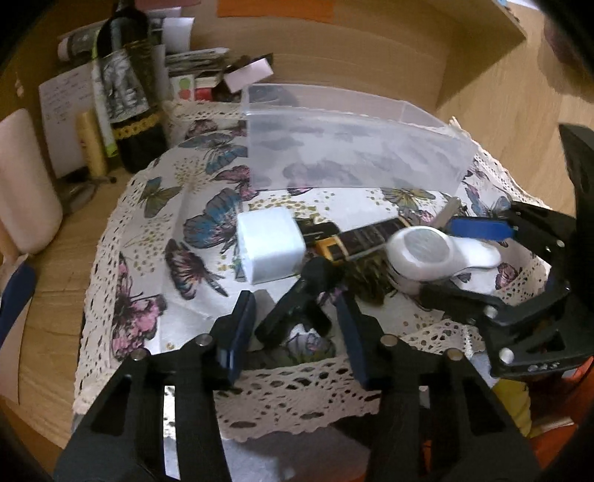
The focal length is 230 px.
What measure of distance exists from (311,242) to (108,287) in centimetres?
15.0

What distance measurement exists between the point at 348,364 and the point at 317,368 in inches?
0.66

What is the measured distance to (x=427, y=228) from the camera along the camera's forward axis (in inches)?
5.28

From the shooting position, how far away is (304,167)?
0.188 meters

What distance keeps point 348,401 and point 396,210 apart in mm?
171

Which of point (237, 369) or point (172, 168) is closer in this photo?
point (237, 369)

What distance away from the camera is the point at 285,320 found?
0.113 meters

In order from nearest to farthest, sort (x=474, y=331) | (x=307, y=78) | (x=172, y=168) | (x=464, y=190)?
(x=474, y=331) < (x=172, y=168) < (x=464, y=190) < (x=307, y=78)

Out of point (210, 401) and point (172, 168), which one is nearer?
point (210, 401)

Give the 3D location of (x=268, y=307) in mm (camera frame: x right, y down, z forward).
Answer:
(-16, 38, 124)

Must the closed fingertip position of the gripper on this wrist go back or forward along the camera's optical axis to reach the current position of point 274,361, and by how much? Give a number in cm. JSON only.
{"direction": "back", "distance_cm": 2.9}

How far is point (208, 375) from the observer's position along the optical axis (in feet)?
0.200

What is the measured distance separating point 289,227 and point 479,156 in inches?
19.12

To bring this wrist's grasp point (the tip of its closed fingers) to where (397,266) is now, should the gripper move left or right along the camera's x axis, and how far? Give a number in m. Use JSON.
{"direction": "right", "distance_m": 0.060}

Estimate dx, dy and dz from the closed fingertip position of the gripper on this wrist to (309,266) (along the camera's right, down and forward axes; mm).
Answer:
(8, -19, 4)

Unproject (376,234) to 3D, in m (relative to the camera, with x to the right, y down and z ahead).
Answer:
(0.057, -0.004, 0.158)

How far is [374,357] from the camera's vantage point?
6.7cm

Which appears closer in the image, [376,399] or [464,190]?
[376,399]

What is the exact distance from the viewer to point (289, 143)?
0.167 m

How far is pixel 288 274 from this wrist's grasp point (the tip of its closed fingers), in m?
0.015

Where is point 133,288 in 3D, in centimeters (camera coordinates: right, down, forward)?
(-10.5, 3.1, 11.6)

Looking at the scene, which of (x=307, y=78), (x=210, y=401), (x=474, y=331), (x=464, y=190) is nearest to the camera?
(x=210, y=401)

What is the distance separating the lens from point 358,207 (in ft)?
0.640

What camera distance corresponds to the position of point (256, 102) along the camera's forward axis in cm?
26.8

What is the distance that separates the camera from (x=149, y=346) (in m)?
0.094

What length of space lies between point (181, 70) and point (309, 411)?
365 millimetres

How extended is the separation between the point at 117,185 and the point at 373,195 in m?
0.293
